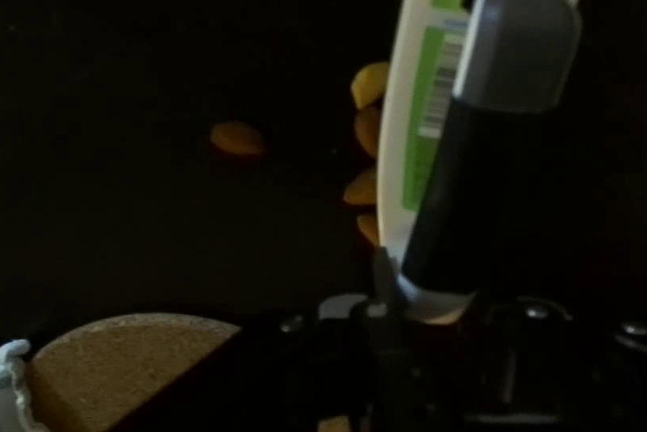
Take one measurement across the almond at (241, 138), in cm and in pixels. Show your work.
True size: about 1.7 cm
Edges: (211, 138), (262, 138)
Apparent size = 262 - 211 = 51 px
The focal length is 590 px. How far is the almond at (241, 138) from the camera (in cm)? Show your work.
Distance from the camera = focal length * true size / apparent size = 590 * 1.7 / 51 = 19.7 cm
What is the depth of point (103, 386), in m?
0.23
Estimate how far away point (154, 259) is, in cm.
21.6
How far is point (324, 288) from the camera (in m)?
0.21
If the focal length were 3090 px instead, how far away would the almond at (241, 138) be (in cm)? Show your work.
Distance from the camera = focal length * true size / apparent size = 3090 * 1.7 / 51 = 103.0 cm
